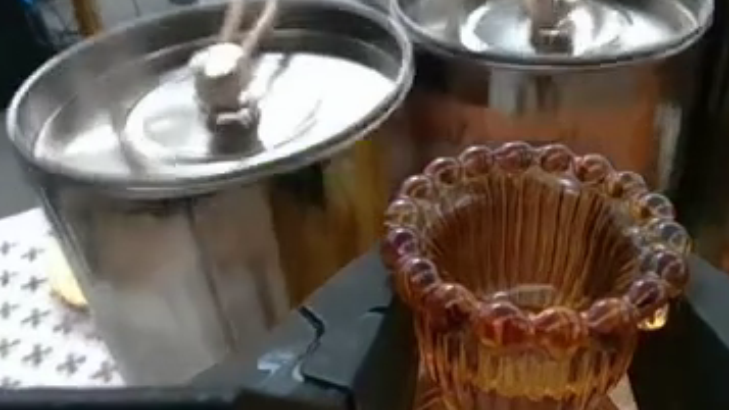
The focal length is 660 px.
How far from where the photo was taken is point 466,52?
0.134m

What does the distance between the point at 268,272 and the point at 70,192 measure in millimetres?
36

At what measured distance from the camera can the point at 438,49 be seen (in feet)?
0.454

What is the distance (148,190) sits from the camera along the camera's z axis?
4.54 inches

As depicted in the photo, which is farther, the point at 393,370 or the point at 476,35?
the point at 476,35

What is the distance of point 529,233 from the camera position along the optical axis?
96mm

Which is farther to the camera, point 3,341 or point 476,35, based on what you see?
point 3,341

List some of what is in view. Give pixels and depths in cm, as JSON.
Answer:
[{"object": "amber holder", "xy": [533, 315], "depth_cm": 7.5}]

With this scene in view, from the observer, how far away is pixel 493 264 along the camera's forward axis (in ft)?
0.328

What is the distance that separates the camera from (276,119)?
13.0 centimetres

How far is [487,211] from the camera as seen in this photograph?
0.096 metres

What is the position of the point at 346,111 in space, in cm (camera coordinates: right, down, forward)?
(-0.3, -1.8, 12.8)

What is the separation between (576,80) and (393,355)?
0.075m

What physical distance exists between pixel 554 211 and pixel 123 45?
11.0cm

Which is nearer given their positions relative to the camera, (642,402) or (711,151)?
(642,402)

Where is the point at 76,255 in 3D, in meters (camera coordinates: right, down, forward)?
(-0.054, 0.009, 0.136)

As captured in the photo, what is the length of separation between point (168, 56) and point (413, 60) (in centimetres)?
5.7

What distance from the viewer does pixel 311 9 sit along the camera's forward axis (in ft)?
0.513
